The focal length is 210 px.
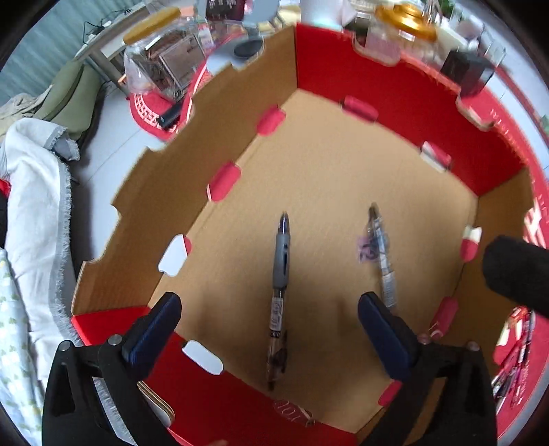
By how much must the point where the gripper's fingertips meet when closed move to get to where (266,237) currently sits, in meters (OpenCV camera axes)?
(-0.003, -0.032, 0.039)

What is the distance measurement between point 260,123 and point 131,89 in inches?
17.40

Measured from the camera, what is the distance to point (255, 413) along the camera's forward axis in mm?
108

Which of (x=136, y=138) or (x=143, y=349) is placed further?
(x=136, y=138)

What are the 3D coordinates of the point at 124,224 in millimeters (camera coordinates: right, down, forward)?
(-88, -6, 106)

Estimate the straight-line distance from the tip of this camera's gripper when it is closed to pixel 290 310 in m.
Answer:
0.038

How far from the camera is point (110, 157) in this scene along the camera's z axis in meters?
0.799

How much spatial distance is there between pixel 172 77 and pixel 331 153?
1.012 feet

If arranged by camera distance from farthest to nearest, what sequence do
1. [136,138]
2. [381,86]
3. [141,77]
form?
[136,138]
[141,77]
[381,86]

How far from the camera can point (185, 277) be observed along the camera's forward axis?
6.78 inches

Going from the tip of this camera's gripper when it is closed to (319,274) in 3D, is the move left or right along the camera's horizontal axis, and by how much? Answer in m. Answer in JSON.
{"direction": "right", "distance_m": 0.038}

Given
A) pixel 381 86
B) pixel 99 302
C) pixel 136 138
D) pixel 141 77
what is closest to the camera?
pixel 99 302

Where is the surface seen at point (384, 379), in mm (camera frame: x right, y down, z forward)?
(100, 128, 132)

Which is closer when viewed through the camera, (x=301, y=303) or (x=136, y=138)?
(x=301, y=303)

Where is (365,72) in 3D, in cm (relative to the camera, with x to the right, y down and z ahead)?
(8.3, -14.0, 13.0)

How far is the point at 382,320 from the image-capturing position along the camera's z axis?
0.080 metres

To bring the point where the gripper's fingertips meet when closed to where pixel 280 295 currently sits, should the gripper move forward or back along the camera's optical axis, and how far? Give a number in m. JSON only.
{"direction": "forward", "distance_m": 0.025}

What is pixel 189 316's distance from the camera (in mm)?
166

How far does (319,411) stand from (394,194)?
205 mm

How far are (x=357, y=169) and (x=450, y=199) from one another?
0.354ft

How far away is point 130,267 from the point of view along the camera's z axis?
0.125 metres

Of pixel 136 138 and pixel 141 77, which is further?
pixel 136 138

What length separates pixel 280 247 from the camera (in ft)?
0.527

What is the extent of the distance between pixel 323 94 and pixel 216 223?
174 mm

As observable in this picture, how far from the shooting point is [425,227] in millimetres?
153

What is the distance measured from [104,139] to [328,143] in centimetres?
128.6

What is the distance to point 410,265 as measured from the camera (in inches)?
5.88
